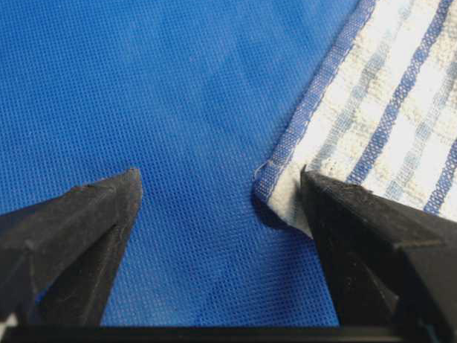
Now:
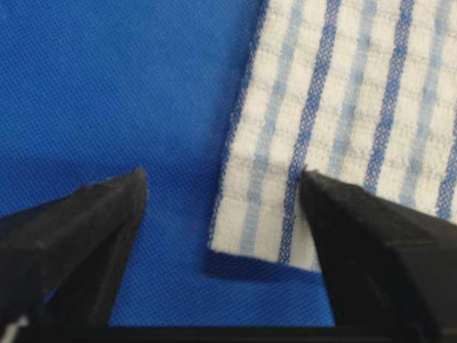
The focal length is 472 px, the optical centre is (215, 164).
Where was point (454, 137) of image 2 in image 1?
out of view
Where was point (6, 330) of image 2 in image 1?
on the gripper
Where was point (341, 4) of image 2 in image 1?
out of view
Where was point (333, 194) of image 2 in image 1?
on the gripper
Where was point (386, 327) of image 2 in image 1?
on the gripper
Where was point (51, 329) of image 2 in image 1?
on the gripper
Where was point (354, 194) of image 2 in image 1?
on the gripper
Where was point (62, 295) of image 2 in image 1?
on the gripper
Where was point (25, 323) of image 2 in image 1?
on the gripper
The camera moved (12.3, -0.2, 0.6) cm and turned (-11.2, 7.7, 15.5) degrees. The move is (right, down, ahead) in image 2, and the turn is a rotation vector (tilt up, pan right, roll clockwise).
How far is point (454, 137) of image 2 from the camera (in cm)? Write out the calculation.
Same point in image 1: out of view, so can't triangulate
Depth by eye ≈ 16.4 cm
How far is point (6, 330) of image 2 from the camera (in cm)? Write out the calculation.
Same point in image 1: it moves with the camera, so can't triangulate
Depth by eye ≈ 8.5 cm
